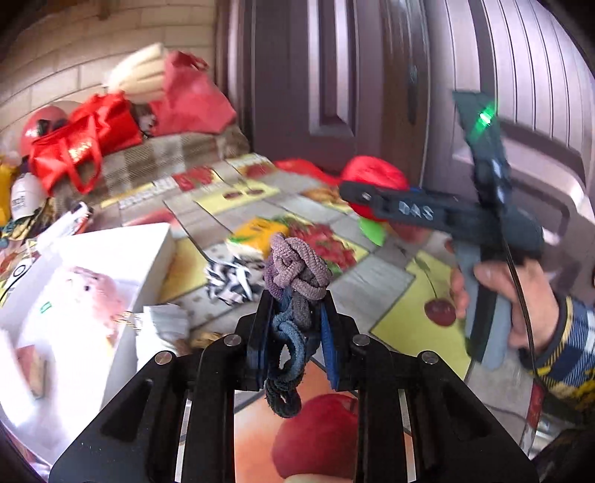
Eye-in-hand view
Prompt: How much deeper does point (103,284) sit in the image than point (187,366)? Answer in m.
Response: About 0.070 m.

